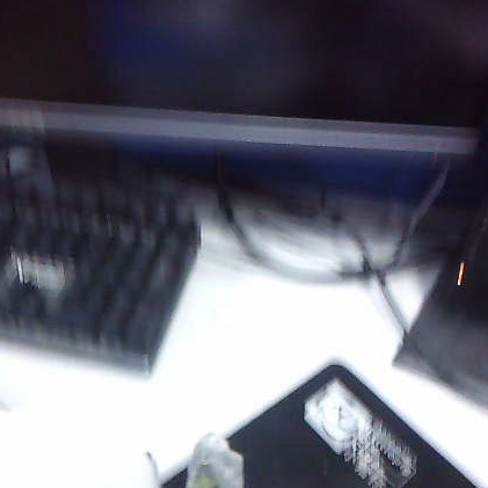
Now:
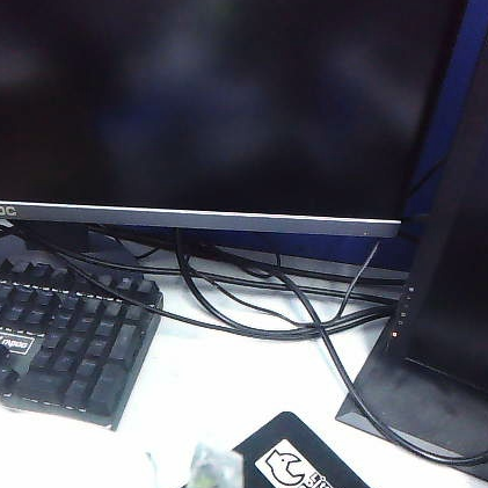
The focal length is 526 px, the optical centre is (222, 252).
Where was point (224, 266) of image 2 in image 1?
[267, 201]
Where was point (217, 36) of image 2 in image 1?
out of view
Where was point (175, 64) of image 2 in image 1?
out of view
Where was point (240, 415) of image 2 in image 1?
[286, 358]
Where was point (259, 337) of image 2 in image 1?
[305, 279]
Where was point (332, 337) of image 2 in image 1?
[386, 280]
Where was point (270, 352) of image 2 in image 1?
[317, 294]
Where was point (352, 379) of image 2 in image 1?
[410, 324]
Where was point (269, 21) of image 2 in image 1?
out of view
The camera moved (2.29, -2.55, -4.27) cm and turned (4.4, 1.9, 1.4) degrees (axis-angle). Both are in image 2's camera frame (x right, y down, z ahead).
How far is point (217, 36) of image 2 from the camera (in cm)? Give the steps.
Same point in image 1: out of view, so can't triangulate
Estimated depth ≈ 34.2 cm
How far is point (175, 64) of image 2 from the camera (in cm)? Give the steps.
Same point in image 1: out of view, so can't triangulate
Estimated depth ≈ 35.2 cm
